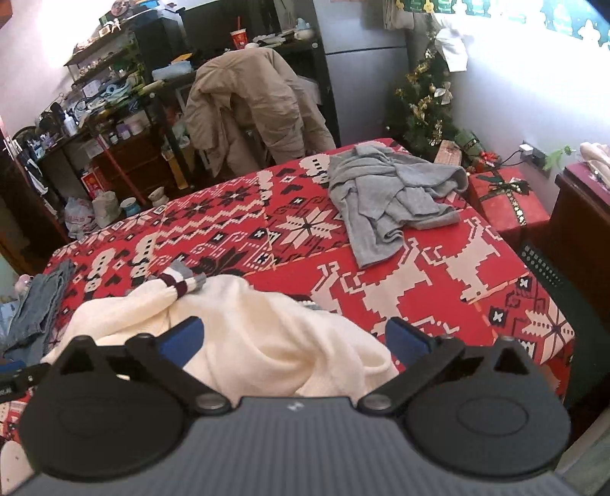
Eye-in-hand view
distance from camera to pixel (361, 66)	1299 millimetres
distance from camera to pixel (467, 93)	1006 millimetres
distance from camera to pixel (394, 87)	1388 millimetres
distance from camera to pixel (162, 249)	481 millimetres
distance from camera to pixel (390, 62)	1286 millimetres
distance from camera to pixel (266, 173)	595 millimetres
